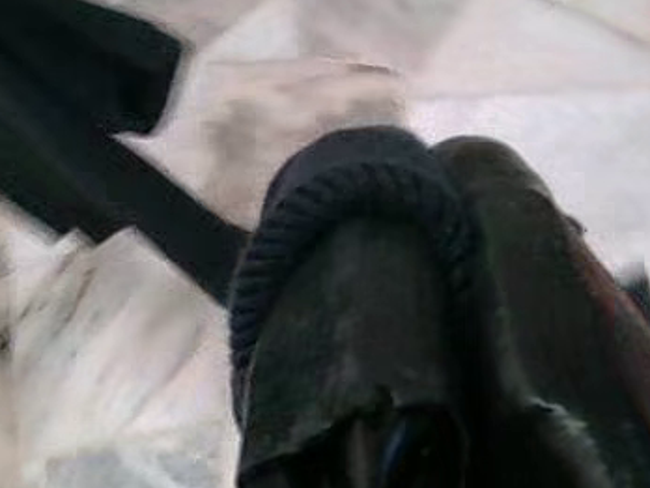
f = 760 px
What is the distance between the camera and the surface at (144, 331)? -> The surface at (144, 331) sits about 105.8 cm away.
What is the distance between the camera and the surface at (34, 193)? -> The surface at (34, 193) sits about 76.9 cm away.
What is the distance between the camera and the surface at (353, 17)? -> The surface at (353, 17) sits about 115.3 cm away.
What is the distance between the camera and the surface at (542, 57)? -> The surface at (542, 57) sits about 98.8 cm away.
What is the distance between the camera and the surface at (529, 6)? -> The surface at (529, 6) sits about 103.0 cm away.
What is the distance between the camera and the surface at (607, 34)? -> The surface at (607, 34) sits about 96.5 cm away.
